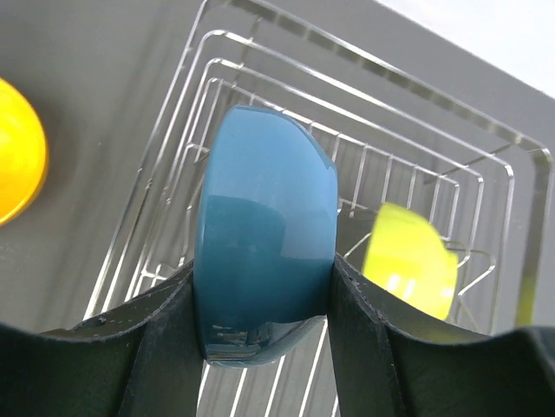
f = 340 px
Operator: does the camera sit more than 7 centimeters from the glossy round blue bowl seen at (265, 217)
Answer in JSON.
Robot: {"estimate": true}
Operator: Pixel (401, 17) closer than pixel (314, 145)? Answer in JSON.
Robot: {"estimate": false}
Operator: Pixel (485, 221) is less than 60 centimeters from camera, true? Answer in JSON.
Robot: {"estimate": true}
Operator: Give me the depth of pixel (527, 195). I need it in centimeters. Answer in JSON.
Robot: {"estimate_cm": 42.6}
Operator: Depth reading at pixel (220, 36)? I need it in centimeters. Answer in JSON.
Robot: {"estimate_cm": 32.4}
Operator: Tell me the distance from the camera to pixel (316, 401). I need it in centimeters. Answer in JSON.
Robot: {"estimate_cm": 31.3}
Operator: Tell me the distance from the camera to pixel (536, 205). I need it in centimeters. Answer in JSON.
Robot: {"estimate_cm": 28.8}
